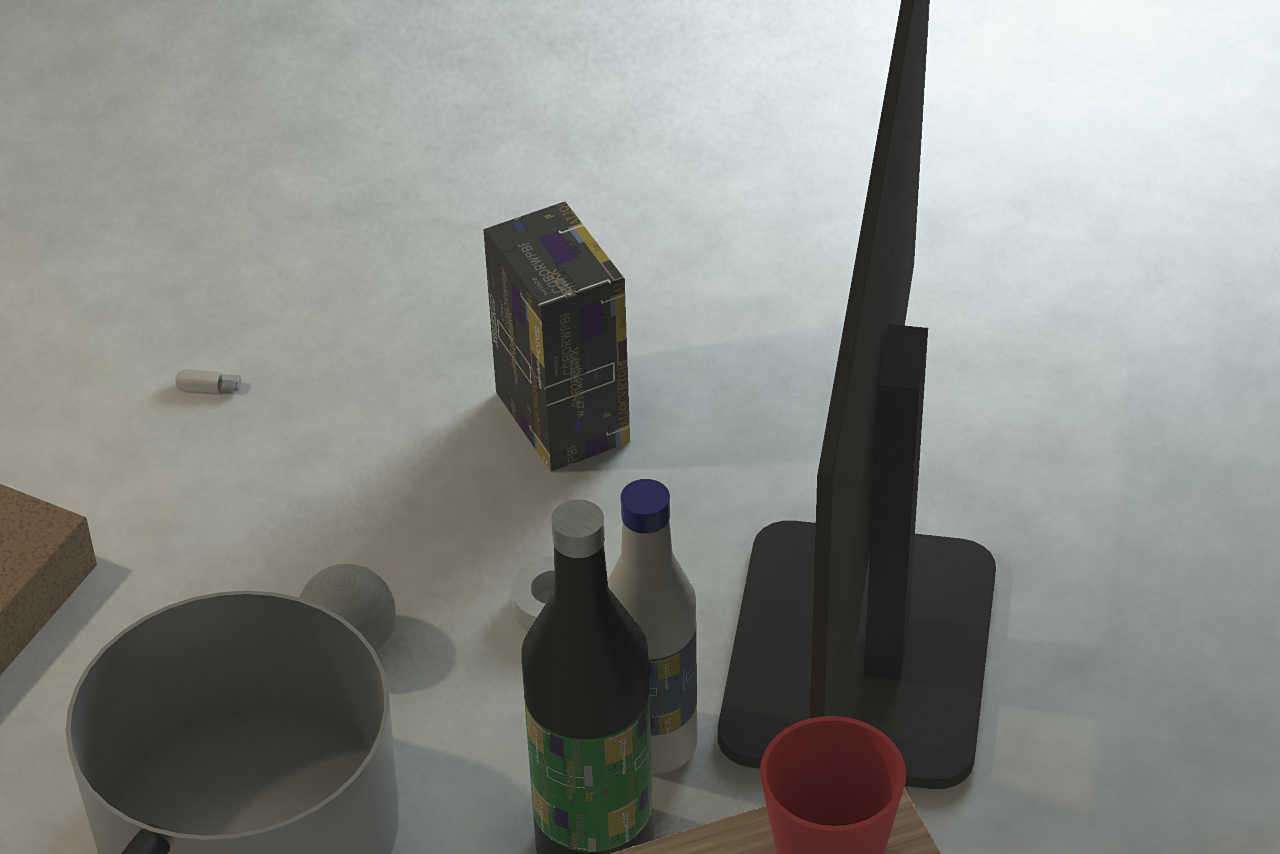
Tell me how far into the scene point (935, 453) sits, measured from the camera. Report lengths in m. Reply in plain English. I'd estimate 2.11 m.
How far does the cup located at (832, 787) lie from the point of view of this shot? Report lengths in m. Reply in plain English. Around 1.54 m.
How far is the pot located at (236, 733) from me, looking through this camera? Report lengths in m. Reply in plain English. About 1.94 m from the camera.
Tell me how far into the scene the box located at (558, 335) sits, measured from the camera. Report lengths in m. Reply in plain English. About 2.02 m.
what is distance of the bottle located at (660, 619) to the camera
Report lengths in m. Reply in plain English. 1.81 m from the camera.
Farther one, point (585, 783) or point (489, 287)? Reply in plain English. point (489, 287)
